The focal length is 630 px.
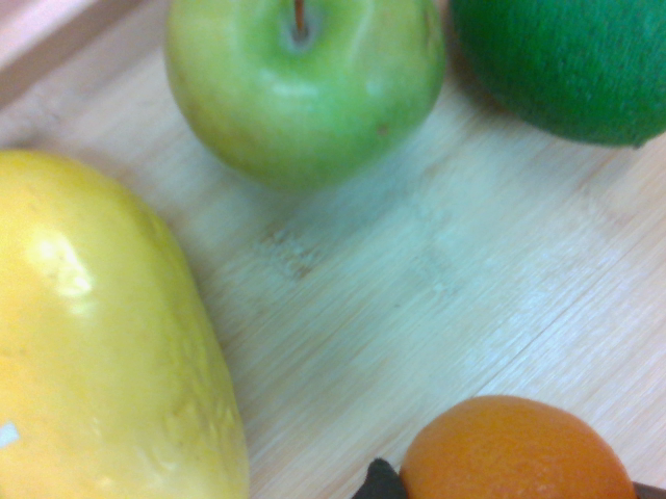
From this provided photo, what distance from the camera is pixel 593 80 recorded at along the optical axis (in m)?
0.15

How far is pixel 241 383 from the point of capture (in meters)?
0.20

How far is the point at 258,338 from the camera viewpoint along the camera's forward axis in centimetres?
19.8

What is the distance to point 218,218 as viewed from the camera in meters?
0.19

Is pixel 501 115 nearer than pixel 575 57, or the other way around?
pixel 575 57

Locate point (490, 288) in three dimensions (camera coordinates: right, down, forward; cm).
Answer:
(5.3, 1.5, 21.3)

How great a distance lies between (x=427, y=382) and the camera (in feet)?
0.69

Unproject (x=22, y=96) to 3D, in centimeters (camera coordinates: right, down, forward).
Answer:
(-8.9, -4.2, 18.3)

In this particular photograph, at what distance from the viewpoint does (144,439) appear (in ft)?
0.47

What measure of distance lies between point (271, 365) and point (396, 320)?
0.04 m

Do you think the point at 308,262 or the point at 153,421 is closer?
the point at 153,421

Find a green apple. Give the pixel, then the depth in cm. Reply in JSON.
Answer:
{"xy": [304, 86], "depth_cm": 14.1}

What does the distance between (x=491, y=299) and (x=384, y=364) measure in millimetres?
43

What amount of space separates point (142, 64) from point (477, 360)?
0.14m

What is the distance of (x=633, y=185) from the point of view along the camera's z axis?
0.22 meters

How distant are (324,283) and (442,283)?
40 millimetres

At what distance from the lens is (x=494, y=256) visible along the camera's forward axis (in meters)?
0.21
